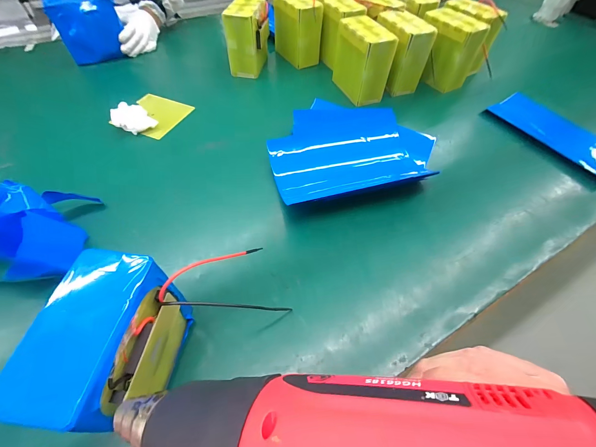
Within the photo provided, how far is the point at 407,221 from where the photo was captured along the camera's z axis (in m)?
0.488

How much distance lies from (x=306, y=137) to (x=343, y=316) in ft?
1.160

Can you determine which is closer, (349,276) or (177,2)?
(349,276)

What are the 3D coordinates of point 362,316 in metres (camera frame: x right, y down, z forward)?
(0.092, 0.132, 0.397)

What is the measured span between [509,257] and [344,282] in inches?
10.69

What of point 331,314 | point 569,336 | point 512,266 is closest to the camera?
point 331,314

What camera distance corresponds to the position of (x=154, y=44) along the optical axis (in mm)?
833

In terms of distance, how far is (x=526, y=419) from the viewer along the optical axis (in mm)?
94

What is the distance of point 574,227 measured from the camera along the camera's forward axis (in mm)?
483

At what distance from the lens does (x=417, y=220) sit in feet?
1.621

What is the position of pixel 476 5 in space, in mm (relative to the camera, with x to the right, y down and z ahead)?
(455, -555, 711)

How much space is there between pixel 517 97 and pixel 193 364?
36.18 inches

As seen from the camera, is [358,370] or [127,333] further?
[358,370]

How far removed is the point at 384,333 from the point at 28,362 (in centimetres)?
37.0

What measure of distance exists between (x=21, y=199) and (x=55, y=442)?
29.0 centimetres

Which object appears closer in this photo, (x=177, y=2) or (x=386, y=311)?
(x=386, y=311)

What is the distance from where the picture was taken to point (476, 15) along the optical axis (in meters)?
0.691

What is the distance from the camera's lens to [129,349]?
0.251m

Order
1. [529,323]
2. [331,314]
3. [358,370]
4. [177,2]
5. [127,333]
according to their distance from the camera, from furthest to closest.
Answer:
[529,323] > [177,2] > [331,314] > [358,370] > [127,333]

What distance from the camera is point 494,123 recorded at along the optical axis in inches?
26.33

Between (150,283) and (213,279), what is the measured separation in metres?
0.146

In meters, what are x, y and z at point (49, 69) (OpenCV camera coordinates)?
(-0.671, -0.416, 0.753)

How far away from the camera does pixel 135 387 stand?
9.55 inches
